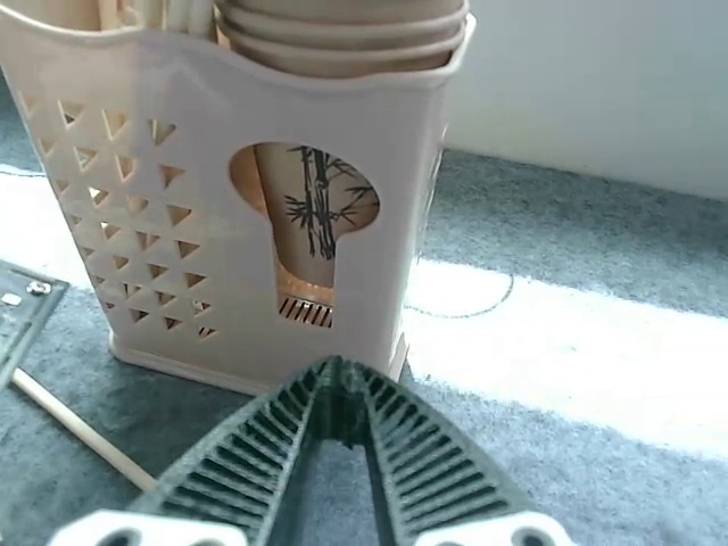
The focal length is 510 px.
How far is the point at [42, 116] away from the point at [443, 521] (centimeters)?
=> 17.0 centimeters
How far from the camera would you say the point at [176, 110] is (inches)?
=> 5.9 inches
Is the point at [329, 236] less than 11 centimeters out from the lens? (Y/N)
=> N
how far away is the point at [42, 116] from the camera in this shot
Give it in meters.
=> 0.165 meters
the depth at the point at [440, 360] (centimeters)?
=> 26.3 centimeters
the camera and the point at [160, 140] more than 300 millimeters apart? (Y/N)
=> N
